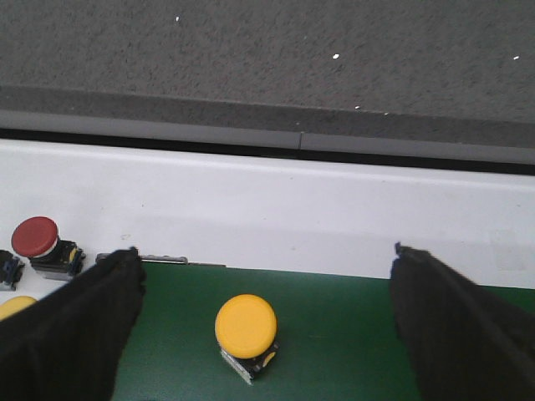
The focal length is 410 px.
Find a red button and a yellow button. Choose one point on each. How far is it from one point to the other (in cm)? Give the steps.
Red button: at (34, 237), depth ≈ 35.0 cm
Yellow button: at (246, 321), depth ≈ 26.6 cm
Offset across the image ≈ 18.9 cm
Depth offset = 35.0 - 26.6 = 8.4 cm
Straight-line distance = sqrt(offset across the image^2 + depth offset^2) = sqrt(18.9^2 + 8.4^2) = 20.7 cm
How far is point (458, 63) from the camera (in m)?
0.46
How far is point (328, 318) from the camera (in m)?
0.33
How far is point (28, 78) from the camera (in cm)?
43.2
